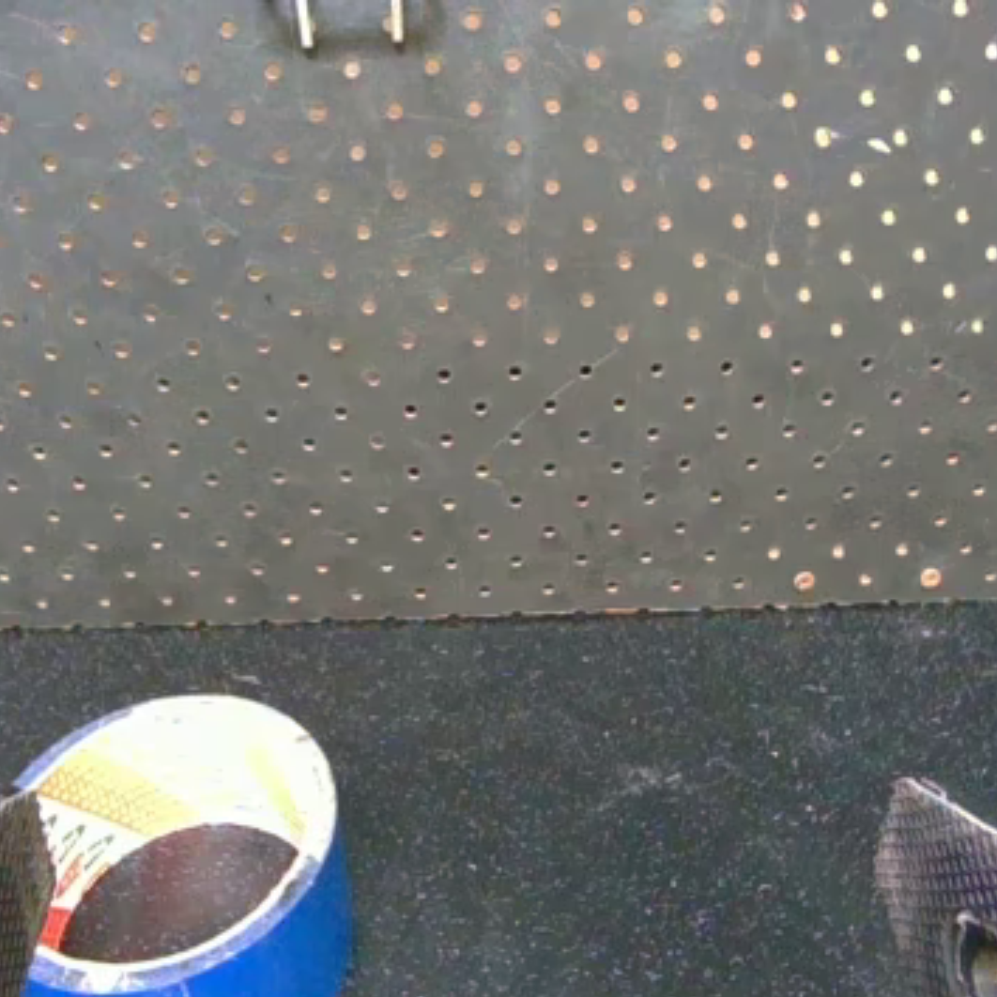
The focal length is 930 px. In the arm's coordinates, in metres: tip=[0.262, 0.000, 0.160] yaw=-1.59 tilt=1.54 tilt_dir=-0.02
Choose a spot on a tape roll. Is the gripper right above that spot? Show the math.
Tape roll: at (184, 764)
Spot straight below the gripper: below the picture
Gap right in the picture: about -0.093 m
Gap up in the picture: about 0.135 m
Picture right, in the arm's axes = (cos(yaw), sin(yaw)) = (cos(-1.59), sin(-1.59)) = (-0.019, -1.000)
Picture up, in the arm's axes = (-sin(yaw), cos(yaw)) = (1.000, -0.019)
Move = gap right * picture right + gap up * picture up = -0.093 * (-0.019, -1.000) + 0.135 * (1.000, -0.019) = (0.137, 0.090) m
Target = tip + move = (0.262, 0.000) + (0.137, 0.090) = (0.399, 0.090) m
Length of the move = sqrt(0.137^2 + 0.090^2) = 0.164 m
Lined up (within 0.02 m)? 0.164 >= 0.02, so no
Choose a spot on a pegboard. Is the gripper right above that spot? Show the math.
Pegboard: at (116, 314)
Spot straight below the gripper: below the picture
Gap right in the picture: about -0.131 m
Gap up in the picture: about 0.252 m
Picture right, in the arm's axes = (cos(yaw), sin(yaw)) = (cos(-1.59), sin(-1.59)) = (-0.019, -1.000)
Picture up, in the arm's axes = (-sin(yaw), cos(yaw)) = (1.000, -0.019)
Move = gap right * picture right + gap up * picture up = -0.131 * (-0.019, -1.000) + 0.252 * (1.000, -0.019) = (0.254, 0.126) m
Target = tip + move = (0.262, 0.000) + (0.254, 0.126) = (0.516, 0.126) m
Length of the move = sqrt(0.254^2 + 0.126^2) = 0.284 m
Lined up (within 0.02 m)? 0.284 >= 0.02, so no
